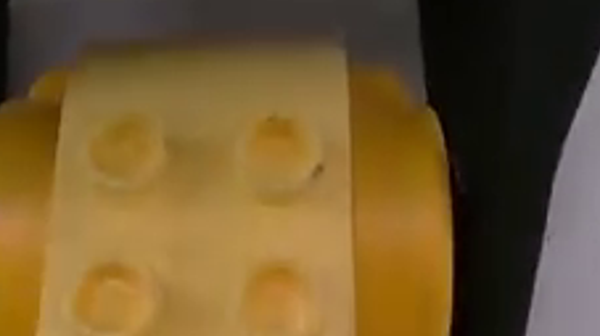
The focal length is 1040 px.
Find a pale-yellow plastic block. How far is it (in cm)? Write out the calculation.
Position in the image: (202, 281)
Edges: (51, 224), (350, 224)
Size in the image = 350 - 51 = 299 px
Physical size ≈ 3.1 cm
Distance = focal length * physical size / size in the image = 1040 * 3.1 / 299 = 10.8 cm
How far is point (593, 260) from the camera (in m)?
0.145
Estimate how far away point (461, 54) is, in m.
0.111
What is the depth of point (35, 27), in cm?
16.5
